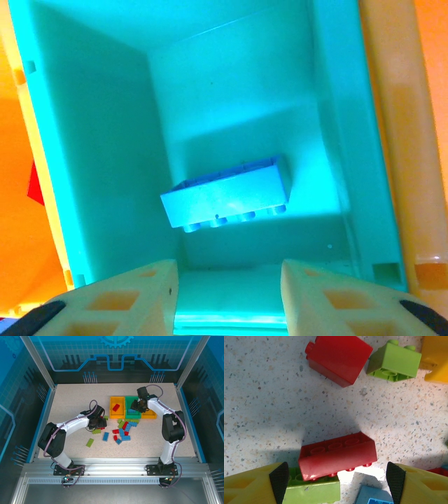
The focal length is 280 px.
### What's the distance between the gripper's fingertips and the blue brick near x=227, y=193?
Around 4.4 centimetres, I'd say.

